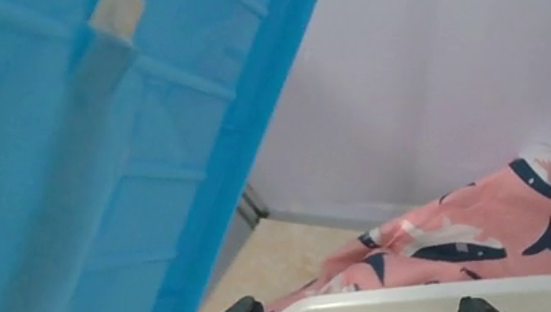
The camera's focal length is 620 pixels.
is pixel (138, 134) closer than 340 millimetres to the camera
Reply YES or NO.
YES
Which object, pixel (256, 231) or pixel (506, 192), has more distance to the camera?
pixel (256, 231)
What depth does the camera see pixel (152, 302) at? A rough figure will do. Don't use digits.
two hundred eighty-three millimetres
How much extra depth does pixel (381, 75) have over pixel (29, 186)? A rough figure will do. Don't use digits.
four hundred eight millimetres
